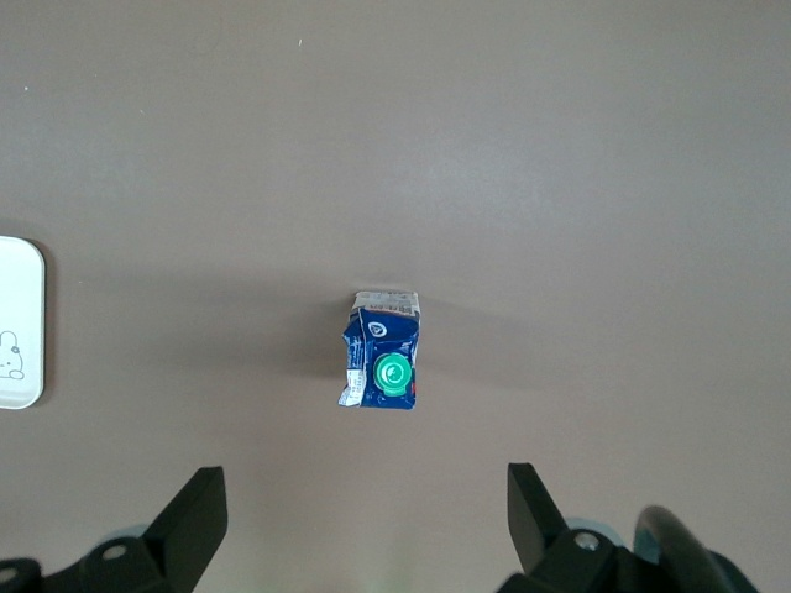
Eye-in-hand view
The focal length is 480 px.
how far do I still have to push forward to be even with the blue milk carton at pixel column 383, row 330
10.1 in

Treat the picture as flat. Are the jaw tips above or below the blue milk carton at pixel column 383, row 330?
below

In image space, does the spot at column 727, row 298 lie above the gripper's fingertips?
yes

